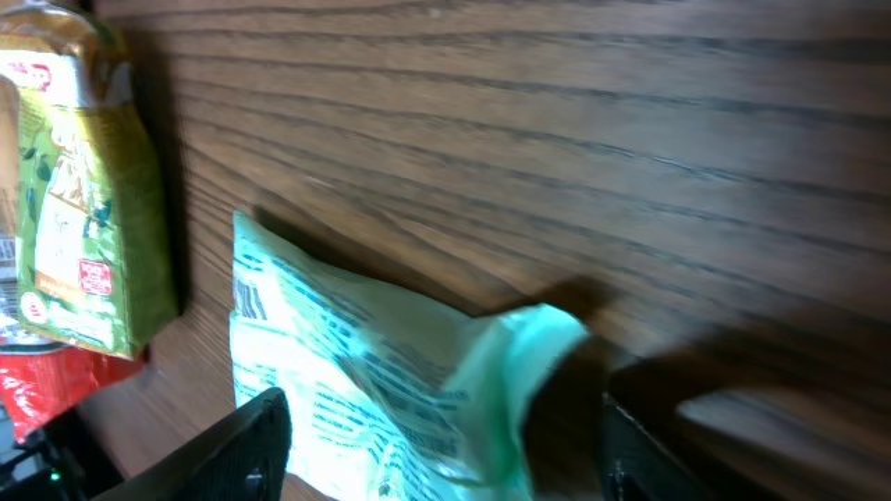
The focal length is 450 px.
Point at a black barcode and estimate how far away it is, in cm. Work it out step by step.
Location: (248, 305)
Edges: (240, 280), (253, 318)
Size in pixels = sqrt((253 - 240)^2 + (318 - 280)^2) = 40 px
True size ≈ 1.2 cm
Distance from the camera = focal length * true size / size in pixels = 450 * 1.2 / 40 = 13.5 cm
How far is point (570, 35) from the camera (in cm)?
8.2
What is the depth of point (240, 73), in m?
0.145
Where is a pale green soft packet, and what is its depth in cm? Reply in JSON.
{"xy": [409, 377], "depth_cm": 9.2}
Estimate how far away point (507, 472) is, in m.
0.086
